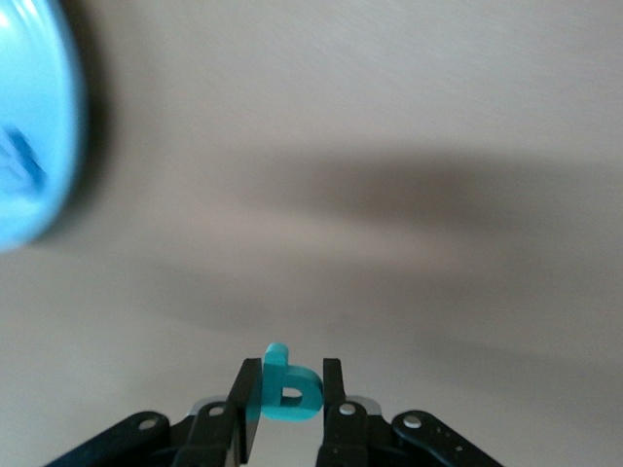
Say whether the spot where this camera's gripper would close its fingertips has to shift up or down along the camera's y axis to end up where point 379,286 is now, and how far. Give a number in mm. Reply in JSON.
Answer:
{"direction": "up", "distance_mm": 37}

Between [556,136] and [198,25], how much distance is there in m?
0.16

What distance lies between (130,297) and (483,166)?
0.698 feet

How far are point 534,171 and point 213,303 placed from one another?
0.18 m

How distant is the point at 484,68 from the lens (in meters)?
0.15

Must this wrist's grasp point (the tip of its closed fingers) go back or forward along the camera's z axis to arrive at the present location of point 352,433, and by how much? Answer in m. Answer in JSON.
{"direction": "back", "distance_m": 0.062}

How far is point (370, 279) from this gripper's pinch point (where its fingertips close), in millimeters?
64

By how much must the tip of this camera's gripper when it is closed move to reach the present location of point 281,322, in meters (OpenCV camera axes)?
(-0.008, -0.014, 0.051)

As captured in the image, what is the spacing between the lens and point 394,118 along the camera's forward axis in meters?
0.17

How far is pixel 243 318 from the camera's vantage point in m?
0.22

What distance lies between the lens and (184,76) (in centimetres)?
18.0

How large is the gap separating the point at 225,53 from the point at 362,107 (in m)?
0.07

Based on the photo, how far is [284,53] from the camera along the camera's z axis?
0.17 meters

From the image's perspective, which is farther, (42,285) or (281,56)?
(42,285)

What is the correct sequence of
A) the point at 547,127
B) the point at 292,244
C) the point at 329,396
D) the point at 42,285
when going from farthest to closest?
the point at 42,285
the point at 292,244
the point at 547,127
the point at 329,396

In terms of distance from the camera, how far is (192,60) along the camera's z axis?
0.18 metres

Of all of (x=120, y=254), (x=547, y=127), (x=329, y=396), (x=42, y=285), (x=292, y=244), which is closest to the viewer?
(x=329, y=396)

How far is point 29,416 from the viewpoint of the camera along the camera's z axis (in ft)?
0.99

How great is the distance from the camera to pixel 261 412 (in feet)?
0.51

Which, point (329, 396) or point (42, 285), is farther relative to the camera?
point (42, 285)

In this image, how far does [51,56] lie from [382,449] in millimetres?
223

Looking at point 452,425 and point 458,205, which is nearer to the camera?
point 458,205

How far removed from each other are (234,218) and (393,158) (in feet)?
0.29

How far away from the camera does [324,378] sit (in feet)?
0.46

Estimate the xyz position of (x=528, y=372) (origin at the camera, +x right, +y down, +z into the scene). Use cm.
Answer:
(10.9, 6.9, 19.1)

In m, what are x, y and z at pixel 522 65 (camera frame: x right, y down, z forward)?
(0.082, -0.068, 0.147)

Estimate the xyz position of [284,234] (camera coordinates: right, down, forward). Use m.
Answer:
(-0.015, -0.001, 0.196)
